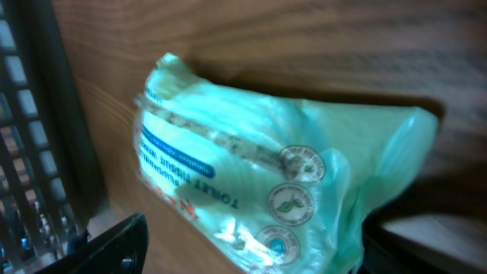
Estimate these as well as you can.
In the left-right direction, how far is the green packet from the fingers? Right: 10 mm
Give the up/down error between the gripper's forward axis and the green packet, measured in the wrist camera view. Up: 34 mm
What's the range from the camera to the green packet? About 69 mm
